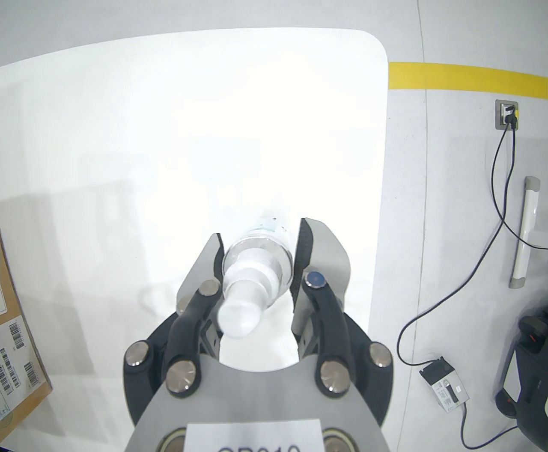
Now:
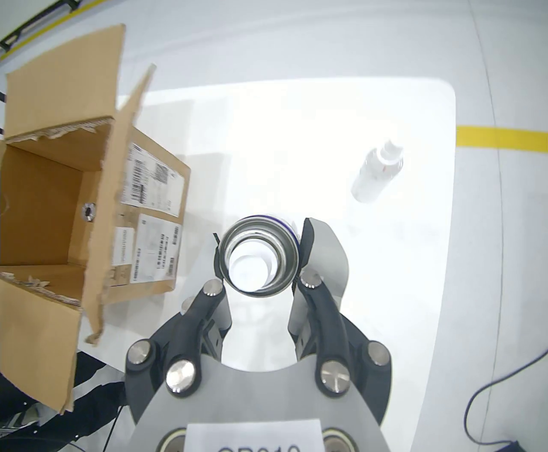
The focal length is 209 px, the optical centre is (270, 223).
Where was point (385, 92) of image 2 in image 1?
[281, 60]
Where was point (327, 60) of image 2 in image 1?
out of view
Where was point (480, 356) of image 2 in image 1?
[406, 296]
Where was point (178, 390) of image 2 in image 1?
on the gripper
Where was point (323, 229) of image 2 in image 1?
moved
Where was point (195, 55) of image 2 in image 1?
out of view
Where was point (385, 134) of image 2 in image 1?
[288, 144]
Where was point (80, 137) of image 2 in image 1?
out of view
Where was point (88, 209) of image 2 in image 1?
out of view
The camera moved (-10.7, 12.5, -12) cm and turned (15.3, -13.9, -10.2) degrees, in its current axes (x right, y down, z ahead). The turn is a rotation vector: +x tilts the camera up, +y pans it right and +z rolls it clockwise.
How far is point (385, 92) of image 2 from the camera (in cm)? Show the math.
Match in image 1: (281, 60)
Lens distortion: too large to triangulate
Estimated depth ≈ 32.0 cm
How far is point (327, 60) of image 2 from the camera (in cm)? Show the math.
Match in image 1: out of view, so can't triangulate
Estimated depth ≈ 100.8 cm
